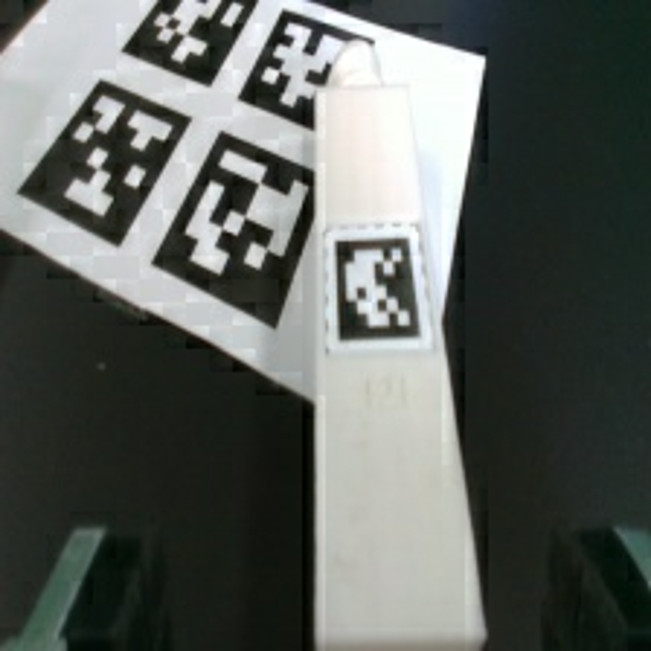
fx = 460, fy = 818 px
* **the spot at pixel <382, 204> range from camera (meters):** 0.129
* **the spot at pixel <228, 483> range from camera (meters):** 0.127
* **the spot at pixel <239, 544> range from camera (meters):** 0.120
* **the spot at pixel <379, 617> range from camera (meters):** 0.084
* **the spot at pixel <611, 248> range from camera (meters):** 0.164
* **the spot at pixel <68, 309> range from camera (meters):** 0.152
